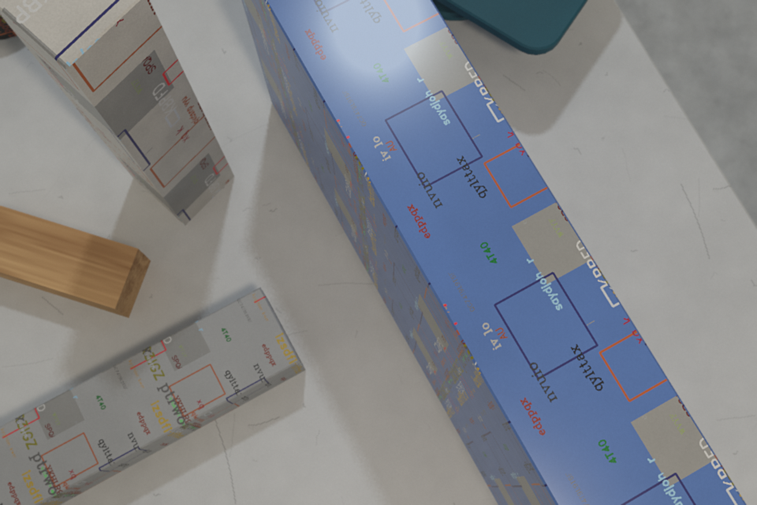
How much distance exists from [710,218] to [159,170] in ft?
1.00

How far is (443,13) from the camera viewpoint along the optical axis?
56.6 cm

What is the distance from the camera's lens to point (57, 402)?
1.583ft

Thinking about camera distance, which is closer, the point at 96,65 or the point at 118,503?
the point at 96,65

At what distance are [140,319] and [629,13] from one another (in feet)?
3.96

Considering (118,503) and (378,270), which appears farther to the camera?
(118,503)

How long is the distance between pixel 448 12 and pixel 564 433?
31.3 centimetres

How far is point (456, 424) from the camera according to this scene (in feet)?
1.63

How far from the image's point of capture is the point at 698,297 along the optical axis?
53.2cm

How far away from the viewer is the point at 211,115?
22.03 inches

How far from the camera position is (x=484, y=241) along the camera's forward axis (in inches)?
13.66

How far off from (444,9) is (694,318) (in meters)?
0.23

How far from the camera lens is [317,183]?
54.8 centimetres

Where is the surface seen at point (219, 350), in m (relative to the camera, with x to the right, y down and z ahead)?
(-0.081, 0.050, 0.488)

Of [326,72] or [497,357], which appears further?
[326,72]

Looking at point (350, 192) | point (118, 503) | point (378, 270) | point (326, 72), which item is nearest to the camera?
point (326, 72)

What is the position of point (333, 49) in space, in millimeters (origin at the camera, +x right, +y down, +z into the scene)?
(-17, -78, 366)

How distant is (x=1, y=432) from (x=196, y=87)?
22.1 centimetres

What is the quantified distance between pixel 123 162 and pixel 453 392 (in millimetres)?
212

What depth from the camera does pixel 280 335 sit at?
490 millimetres

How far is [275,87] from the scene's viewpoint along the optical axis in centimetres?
49.6

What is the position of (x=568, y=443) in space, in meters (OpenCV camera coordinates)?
(0.066, 0.066, 0.330)

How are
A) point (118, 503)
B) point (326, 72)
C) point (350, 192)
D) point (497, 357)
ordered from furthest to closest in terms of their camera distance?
point (118, 503), point (350, 192), point (326, 72), point (497, 357)
